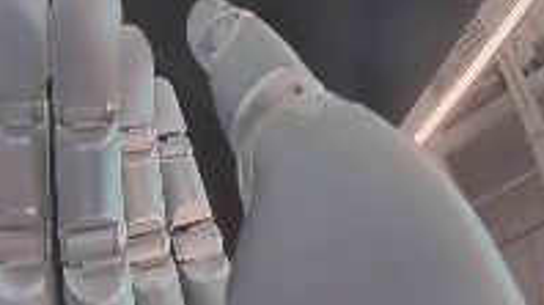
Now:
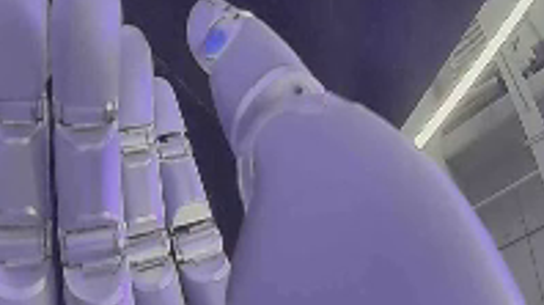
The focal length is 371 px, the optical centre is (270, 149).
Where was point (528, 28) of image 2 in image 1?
[529, 26]
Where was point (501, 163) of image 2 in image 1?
[500, 160]
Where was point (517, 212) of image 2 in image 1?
[517, 210]
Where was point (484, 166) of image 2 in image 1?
[484, 163]
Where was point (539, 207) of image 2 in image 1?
[539, 205]
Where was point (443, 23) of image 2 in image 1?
[444, 20]
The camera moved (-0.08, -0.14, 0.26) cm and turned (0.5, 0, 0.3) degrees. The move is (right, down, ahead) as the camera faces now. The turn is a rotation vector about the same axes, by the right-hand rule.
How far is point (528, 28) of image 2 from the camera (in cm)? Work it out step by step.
Match in image 1: (529, 26)
Lens distortion: too large to triangulate
Estimated depth ≈ 248.1 cm
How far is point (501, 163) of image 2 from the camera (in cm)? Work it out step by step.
Match in image 1: (500, 160)
Lens distortion: too large to triangulate
Estimated depth ≈ 216.9 cm
